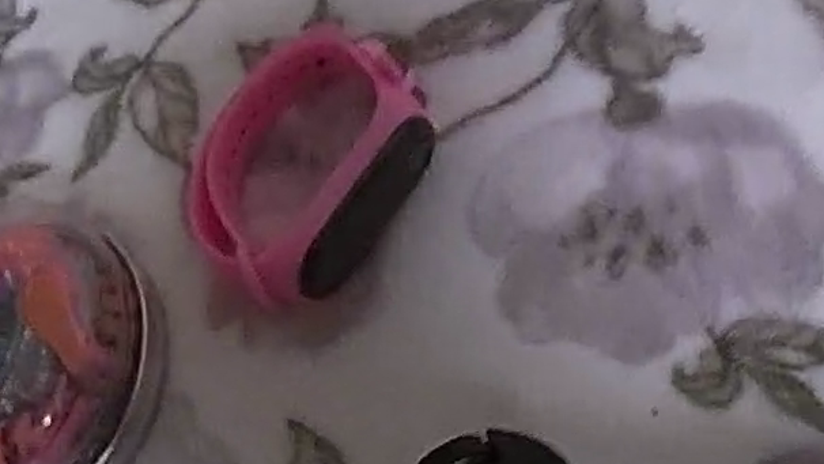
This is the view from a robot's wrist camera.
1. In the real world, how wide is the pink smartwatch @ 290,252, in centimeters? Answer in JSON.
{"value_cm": 5.9}
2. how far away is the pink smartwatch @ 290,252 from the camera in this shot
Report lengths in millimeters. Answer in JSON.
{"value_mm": 161}
